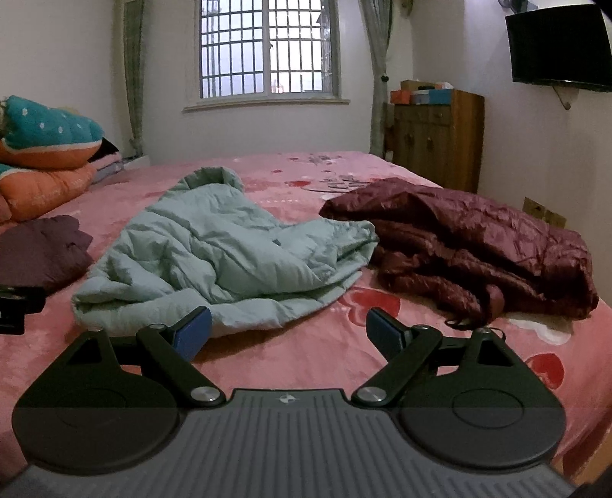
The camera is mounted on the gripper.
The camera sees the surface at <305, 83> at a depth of 8 feet.
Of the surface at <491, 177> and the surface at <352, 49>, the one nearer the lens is the surface at <491, 177>.
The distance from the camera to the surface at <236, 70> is 7 feet.
